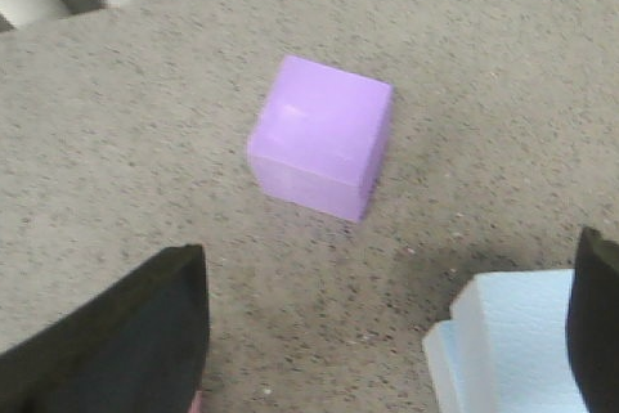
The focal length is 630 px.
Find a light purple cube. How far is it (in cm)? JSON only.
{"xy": [317, 140], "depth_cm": 30.9}
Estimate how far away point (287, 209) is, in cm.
35.6
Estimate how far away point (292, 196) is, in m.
0.35
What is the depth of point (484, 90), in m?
0.40
